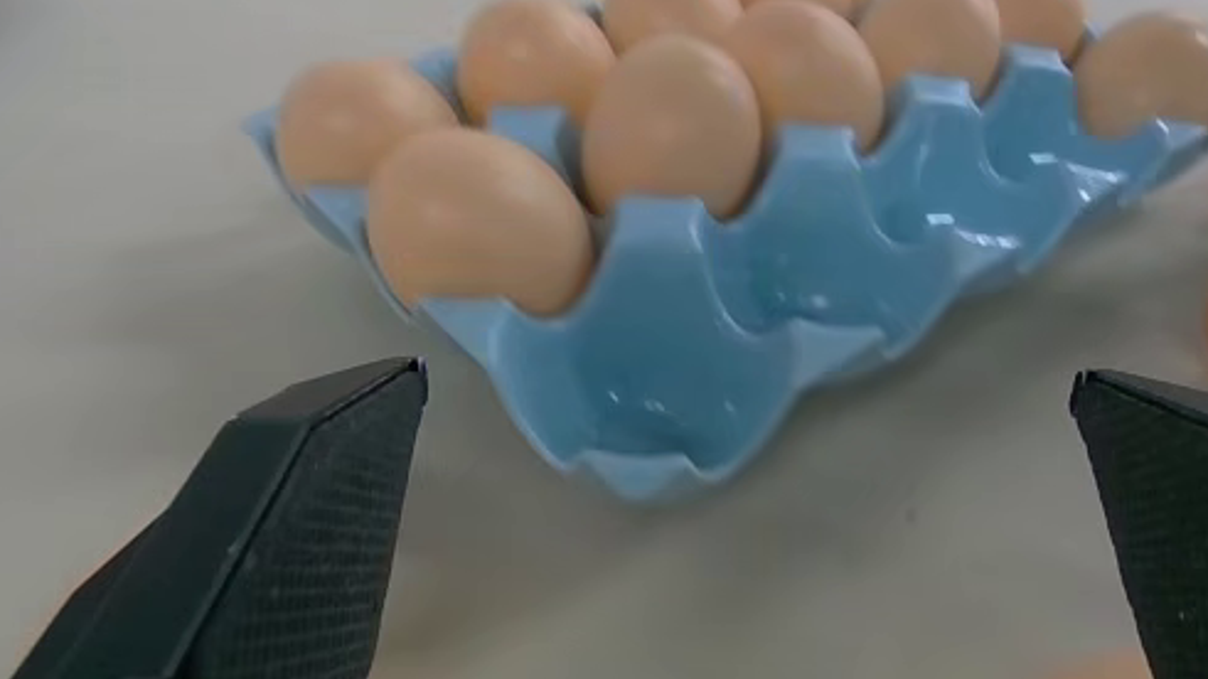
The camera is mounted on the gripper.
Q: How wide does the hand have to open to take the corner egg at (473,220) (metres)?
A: 0.041 metres
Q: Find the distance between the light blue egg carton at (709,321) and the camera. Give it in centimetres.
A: 18.3 centimetres
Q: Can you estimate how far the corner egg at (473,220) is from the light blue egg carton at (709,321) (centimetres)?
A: 4.7 centimetres
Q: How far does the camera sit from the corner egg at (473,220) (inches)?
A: 6.8 inches
